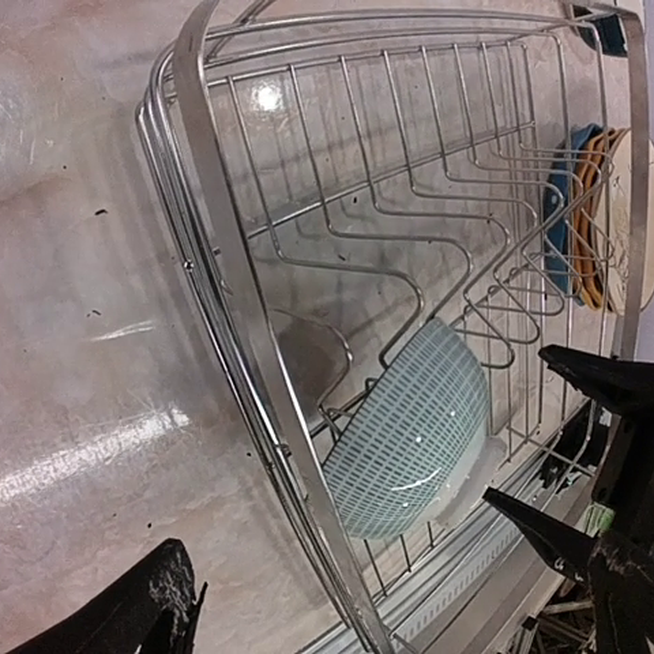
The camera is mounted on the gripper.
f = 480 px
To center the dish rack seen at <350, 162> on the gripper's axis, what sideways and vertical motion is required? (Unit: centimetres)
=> Left by 1.8 centimetres / up by 5.7 centimetres
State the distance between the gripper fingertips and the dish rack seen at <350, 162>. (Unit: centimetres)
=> 21.0 centimetres
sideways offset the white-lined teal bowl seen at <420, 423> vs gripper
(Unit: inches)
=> Right by 0.5 inches
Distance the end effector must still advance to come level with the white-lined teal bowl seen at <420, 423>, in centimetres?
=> 7.7 centimetres
